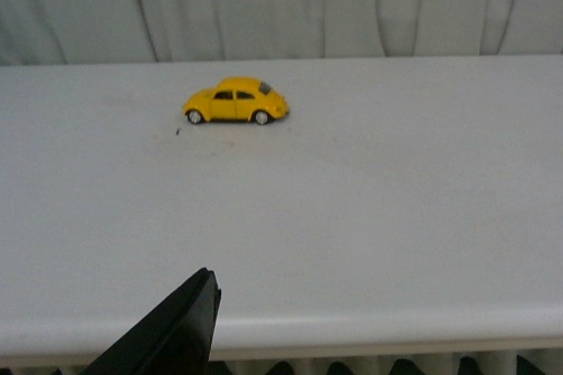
What's the toy's width? Round it. Answer in a sentence. To grasp the toy, the gripper must open about 2 in.
Guess the length of the toy. Round it. Answer in a sentence. Along its longest axis, the toy measures 4 in.
